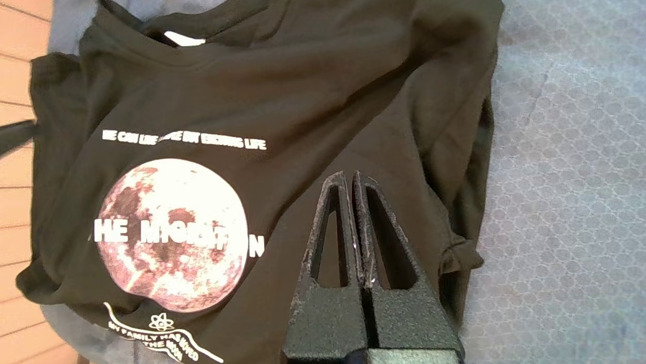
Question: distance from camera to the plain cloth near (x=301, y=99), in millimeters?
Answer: About 235mm

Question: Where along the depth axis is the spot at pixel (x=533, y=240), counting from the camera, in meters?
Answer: About 0.189m

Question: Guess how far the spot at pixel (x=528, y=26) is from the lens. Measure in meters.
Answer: About 0.192m

